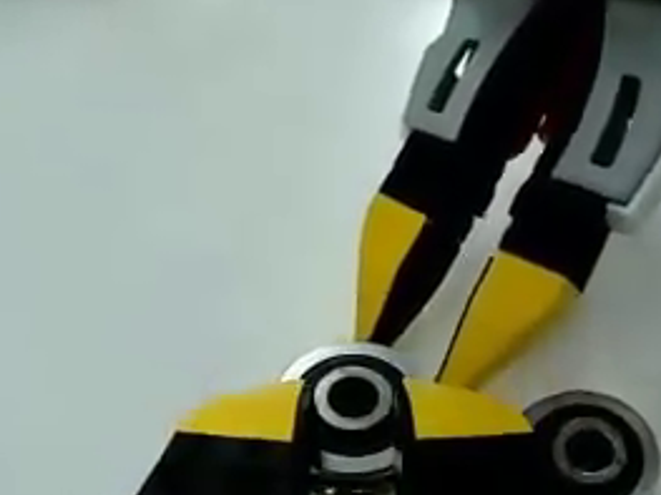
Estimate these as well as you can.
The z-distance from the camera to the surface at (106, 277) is 0.195 m.
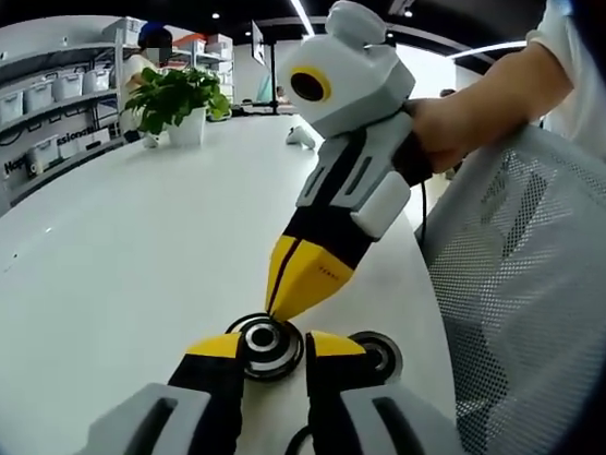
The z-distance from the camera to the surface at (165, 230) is 0.243 m.
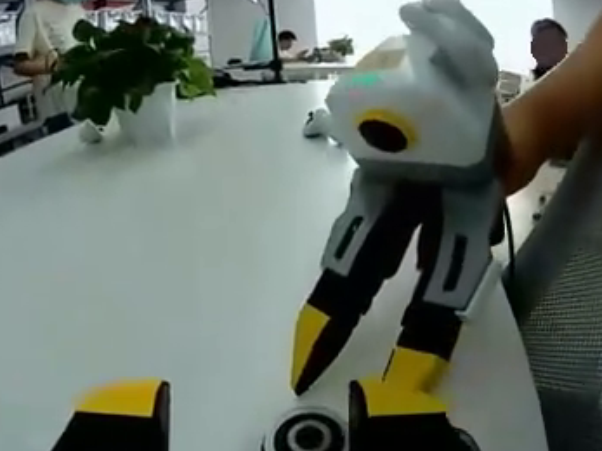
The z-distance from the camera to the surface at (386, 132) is 0.154 m.
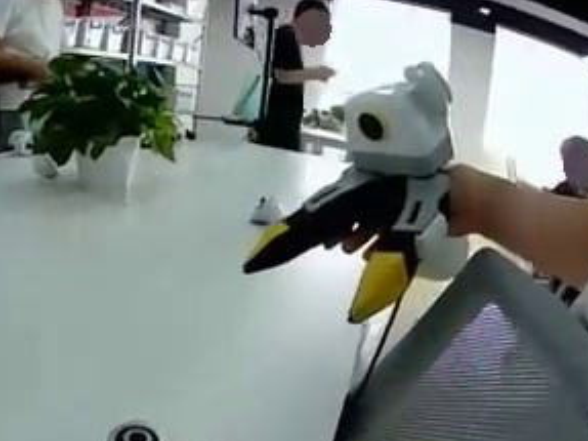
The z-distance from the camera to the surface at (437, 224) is 0.295 m.
